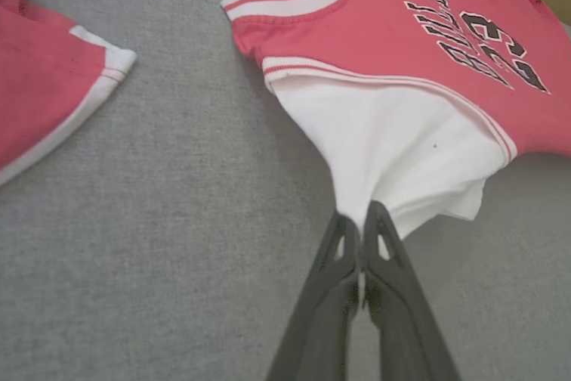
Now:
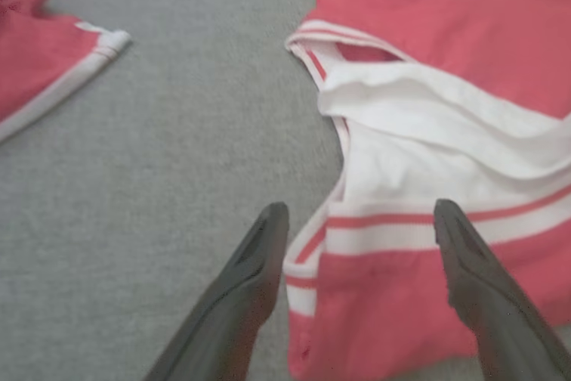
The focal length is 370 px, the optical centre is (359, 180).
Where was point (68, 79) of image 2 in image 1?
[82, 108]
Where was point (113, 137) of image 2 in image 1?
[139, 179]
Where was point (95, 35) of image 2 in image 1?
[101, 52]
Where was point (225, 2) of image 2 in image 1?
[225, 23]
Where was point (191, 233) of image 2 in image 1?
[227, 280]
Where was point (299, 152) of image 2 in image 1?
[307, 204]
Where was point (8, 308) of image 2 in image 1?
[67, 358]
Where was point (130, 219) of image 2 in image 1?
[170, 267]
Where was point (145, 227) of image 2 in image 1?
[185, 274]
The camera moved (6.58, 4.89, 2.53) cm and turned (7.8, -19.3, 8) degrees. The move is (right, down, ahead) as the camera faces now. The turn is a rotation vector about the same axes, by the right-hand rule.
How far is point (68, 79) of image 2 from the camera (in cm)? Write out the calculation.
Same point in image 1: (82, 108)
Lens distortion: too large to triangulate
Estimated depth ≈ 15.4 cm
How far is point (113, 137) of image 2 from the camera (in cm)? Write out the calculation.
Same point in image 1: (139, 179)
Lens distortion: small
With the camera's turn undone = (139, 179) rotated by (-7.8, 19.3, -8) degrees = (287, 246)
Shift in x = 287 - 113 = 174 px
Pixels from centre = 287 - 359 = -72 px
Depth = (focal length * move right - pixels from centre * move ahead) / shift = (370 * 6.58 - (-72) * 2.53) / 174 = (2434.6 - (-182.16)) / 174 = 2616.76 / 174 = 15.0 cm
